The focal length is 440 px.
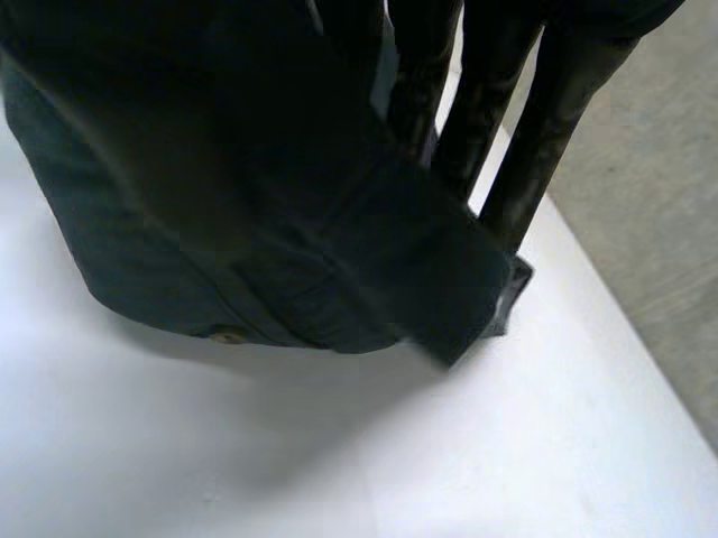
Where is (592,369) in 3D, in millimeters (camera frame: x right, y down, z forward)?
(244, 107, 450)

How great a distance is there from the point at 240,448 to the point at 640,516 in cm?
33.9

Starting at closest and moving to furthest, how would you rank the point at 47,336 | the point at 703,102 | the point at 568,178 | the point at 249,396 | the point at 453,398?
the point at 47,336 < the point at 249,396 < the point at 453,398 < the point at 703,102 < the point at 568,178

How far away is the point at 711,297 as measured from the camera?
22.10 inches

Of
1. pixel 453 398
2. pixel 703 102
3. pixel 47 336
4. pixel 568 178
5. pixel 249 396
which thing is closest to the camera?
pixel 47 336

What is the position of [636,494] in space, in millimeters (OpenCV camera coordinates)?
(232, 190, 361)

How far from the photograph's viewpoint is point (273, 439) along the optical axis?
0.645ft

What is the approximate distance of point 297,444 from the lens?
203 mm

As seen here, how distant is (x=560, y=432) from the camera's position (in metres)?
0.344

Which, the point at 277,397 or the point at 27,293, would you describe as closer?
the point at 27,293

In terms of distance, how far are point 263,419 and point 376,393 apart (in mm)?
73

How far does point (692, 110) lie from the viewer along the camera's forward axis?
612 mm

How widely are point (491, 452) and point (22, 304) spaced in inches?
10.38

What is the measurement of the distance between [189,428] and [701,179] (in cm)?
70.0

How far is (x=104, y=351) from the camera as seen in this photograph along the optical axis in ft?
0.573

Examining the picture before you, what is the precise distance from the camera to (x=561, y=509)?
291 millimetres

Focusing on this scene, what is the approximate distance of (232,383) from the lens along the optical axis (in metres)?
0.200

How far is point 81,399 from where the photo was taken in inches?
6.33

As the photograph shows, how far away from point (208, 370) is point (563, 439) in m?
0.283

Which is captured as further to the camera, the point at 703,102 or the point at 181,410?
the point at 703,102

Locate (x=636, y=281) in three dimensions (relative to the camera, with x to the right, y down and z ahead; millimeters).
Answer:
(406, 24, 631)

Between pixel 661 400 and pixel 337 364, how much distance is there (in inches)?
18.95

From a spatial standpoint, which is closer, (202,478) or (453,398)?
(202,478)
